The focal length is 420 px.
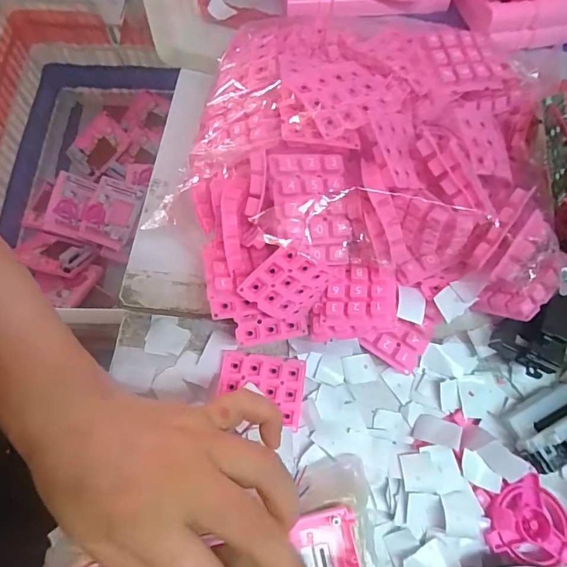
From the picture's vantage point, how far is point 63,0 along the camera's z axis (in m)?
0.95

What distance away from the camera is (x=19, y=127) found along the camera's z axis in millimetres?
1033

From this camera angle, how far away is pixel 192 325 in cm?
32.0

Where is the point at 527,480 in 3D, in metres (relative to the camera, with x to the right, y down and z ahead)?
(0.161, 0.130, 0.276)

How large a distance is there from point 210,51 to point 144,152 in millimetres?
805

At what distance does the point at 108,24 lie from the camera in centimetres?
100.4

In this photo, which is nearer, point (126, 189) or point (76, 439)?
point (76, 439)

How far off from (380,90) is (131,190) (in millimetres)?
862

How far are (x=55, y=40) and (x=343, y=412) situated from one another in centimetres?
121.3

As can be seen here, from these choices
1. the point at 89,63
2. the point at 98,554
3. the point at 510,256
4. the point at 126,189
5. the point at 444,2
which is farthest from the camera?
the point at 89,63

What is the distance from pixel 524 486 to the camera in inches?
10.81

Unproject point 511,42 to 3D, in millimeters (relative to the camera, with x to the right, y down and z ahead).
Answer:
(214, -225, 392)

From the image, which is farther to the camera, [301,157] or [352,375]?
[352,375]

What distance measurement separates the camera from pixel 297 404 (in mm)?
294

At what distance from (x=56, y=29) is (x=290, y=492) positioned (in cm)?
123.9

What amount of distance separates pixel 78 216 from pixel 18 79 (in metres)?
0.36

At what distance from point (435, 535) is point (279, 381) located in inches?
5.44

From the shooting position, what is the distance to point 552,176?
0.914 feet

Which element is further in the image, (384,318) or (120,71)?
(120,71)

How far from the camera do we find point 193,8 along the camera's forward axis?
0.39 m

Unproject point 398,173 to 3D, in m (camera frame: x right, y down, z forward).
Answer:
(0.071, -0.068, 0.259)

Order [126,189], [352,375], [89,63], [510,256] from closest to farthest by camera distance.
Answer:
1. [510,256]
2. [352,375]
3. [126,189]
4. [89,63]

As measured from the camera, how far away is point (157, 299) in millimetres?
311
